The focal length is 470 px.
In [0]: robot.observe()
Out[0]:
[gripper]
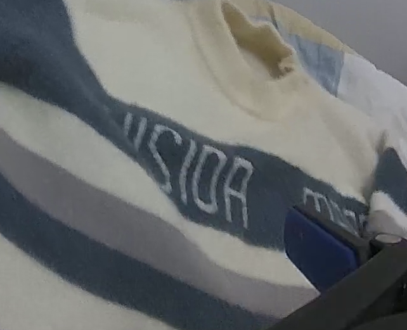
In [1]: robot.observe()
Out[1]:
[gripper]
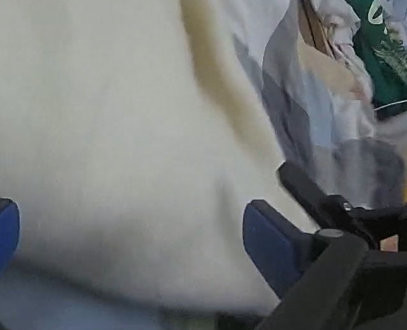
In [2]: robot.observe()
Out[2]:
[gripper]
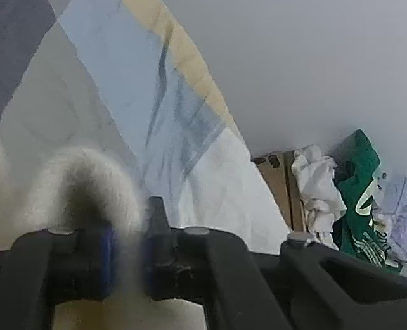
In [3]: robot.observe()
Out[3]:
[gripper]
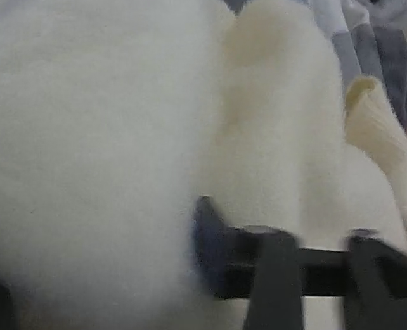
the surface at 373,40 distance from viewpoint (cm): 67.7
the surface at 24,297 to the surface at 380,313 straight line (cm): 6.2
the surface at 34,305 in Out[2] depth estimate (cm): 7.4
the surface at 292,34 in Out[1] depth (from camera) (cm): 73.2
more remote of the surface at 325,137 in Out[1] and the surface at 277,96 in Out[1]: surface at 325,137 in Out[1]
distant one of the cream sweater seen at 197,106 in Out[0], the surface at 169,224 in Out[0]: cream sweater seen at 197,106 in Out[0]
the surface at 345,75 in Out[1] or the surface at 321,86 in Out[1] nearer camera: surface at 321,86 in Out[1]
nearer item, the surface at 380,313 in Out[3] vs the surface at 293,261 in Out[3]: surface at 380,313 in Out[3]
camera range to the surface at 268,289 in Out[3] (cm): 8.4
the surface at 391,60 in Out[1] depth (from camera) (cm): 136.0
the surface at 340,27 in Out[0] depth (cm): 128.2
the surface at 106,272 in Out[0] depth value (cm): 24.4
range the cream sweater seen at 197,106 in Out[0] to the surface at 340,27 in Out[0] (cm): 101.8
